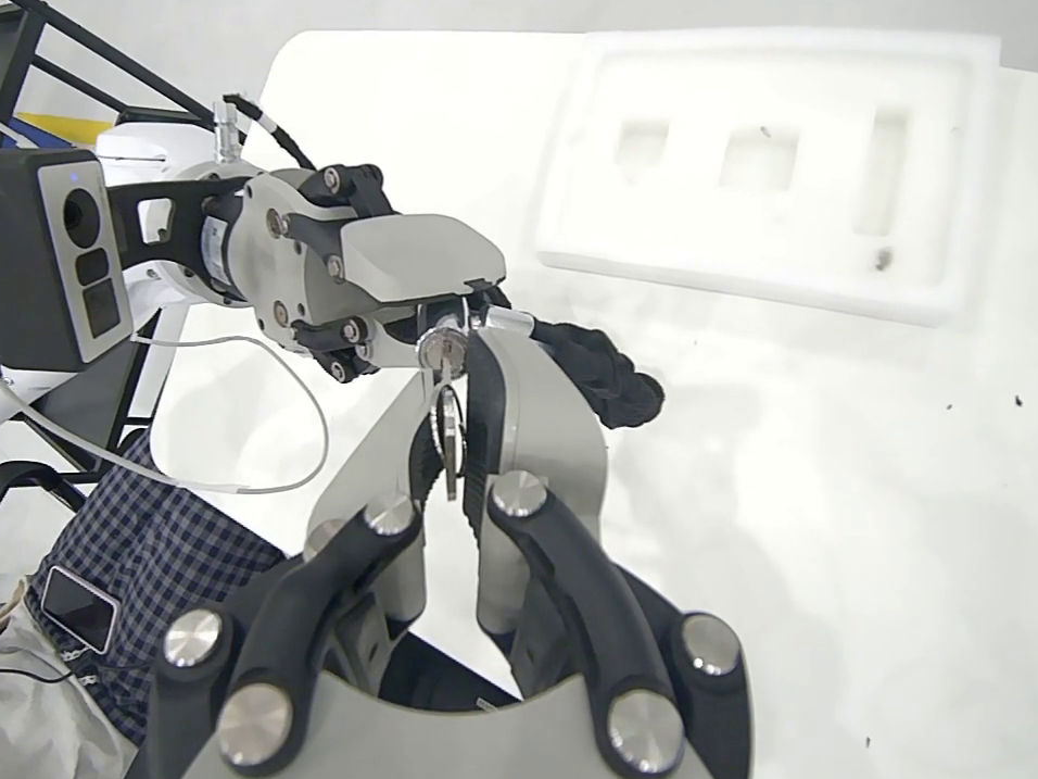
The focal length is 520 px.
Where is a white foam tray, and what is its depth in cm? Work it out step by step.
Pixel: (770, 279)
Edges: (563, 128), (981, 184)
Size in the image = √((981 - 563)² + (184 - 128)²) = 422 px
Actual size ≈ 31.6 cm
Depth = focal length × actual size / size in the image = 520 × 31.6 / 422 = 38.9 cm
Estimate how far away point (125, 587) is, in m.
0.700
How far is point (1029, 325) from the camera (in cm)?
33.7
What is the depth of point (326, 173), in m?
0.197
